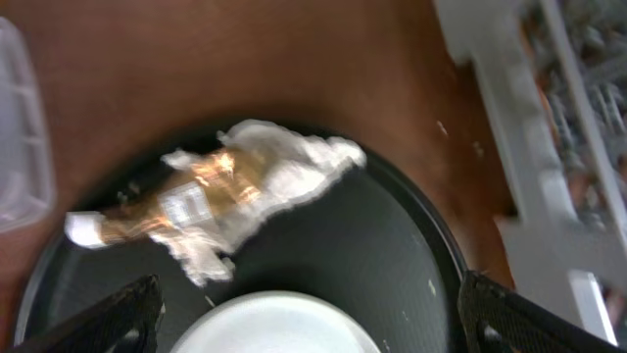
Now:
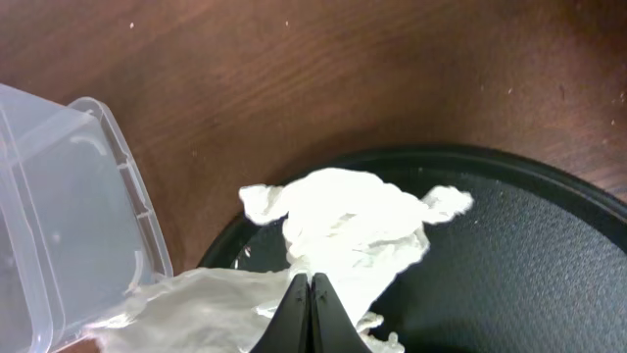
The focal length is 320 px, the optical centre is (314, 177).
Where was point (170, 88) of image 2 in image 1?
[91, 31]
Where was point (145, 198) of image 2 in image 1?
[41, 124]
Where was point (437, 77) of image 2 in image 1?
[319, 78]
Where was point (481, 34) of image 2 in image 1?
[355, 55]
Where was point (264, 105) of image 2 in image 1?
[178, 66]
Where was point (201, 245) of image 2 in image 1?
[91, 177]
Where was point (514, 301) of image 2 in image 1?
[344, 250]
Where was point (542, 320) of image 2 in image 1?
[359, 265]
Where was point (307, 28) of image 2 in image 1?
[228, 15]
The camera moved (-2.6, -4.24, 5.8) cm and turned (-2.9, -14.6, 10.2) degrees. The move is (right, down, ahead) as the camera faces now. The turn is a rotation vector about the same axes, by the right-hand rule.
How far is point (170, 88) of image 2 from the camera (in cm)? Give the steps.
In image 1: (91, 31)
Lens distortion: small
With the camera's turn undone = (91, 31) rotated by (2.9, 14.6, -10.2) degrees = (173, 63)
Parallax in y = 63 - 88 = -25 px
Pixels from centre = 63 - 177 = -114 px
Depth = (focal length * move down - pixels from centre * move ahead) / parallax = (320 * (-4.24) - (-114) * 5.8) / (-25) = (-1356.8 - (-661.2)) / (-25) = -695.6 / (-25) = 27.8 cm
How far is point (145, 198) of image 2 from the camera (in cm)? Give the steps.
In image 1: (41, 124)
Lens distortion: small
With the camera's turn undone = (41, 124) rotated by (2.9, 14.6, -10.2) degrees = (152, 152)
Parallax in y = 152 - 198 = -46 px
Pixels from centre = 152 - 177 = -25 px
Depth = (focal length * move down - pixels from centre * move ahead) / parallax = (320 * (-4.24) - (-25) * 5.8) / (-46) = (-1356.8 - (-145)) / (-46) = -1211.8 / (-46) = 26.3 cm
